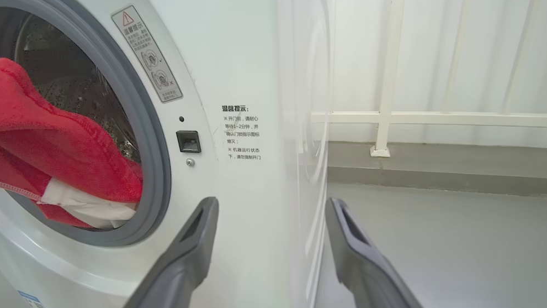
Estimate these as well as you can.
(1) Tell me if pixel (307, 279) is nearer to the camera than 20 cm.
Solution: No
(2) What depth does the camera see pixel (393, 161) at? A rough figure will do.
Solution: 102 cm
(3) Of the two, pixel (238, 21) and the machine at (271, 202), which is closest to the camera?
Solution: Pixel (238, 21)
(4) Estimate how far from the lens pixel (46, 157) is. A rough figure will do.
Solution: 25 cm
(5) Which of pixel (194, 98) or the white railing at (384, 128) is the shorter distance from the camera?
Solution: Pixel (194, 98)
